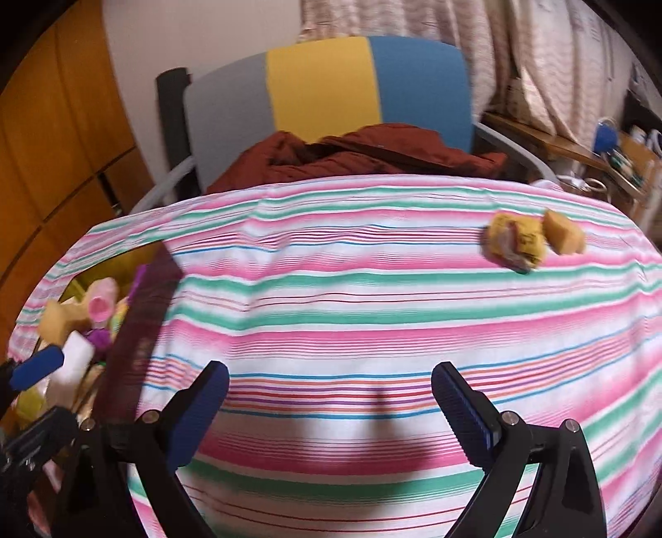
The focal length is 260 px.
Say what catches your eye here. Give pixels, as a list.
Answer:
- tan sponge [564,233]

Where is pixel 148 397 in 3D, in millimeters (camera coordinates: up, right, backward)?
(-98, -164, -173)

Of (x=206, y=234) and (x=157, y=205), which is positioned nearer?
(x=206, y=234)

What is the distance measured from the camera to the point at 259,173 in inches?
20.25

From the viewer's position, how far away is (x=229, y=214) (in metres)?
0.362

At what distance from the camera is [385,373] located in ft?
0.565

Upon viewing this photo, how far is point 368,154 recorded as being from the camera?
47.7 cm

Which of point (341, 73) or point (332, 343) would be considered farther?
point (341, 73)

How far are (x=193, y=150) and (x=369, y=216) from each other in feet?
3.104

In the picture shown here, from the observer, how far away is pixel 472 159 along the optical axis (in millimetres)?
453

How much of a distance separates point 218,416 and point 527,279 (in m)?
0.318

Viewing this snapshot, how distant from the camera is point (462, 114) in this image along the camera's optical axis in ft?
2.309

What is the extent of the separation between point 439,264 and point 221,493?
0.897 feet

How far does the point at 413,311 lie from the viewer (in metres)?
0.206

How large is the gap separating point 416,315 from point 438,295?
0.034 metres

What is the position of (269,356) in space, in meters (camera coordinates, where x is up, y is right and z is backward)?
(-0.052, -0.047, -0.193)

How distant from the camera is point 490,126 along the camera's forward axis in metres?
0.828

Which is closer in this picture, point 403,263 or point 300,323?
point 300,323
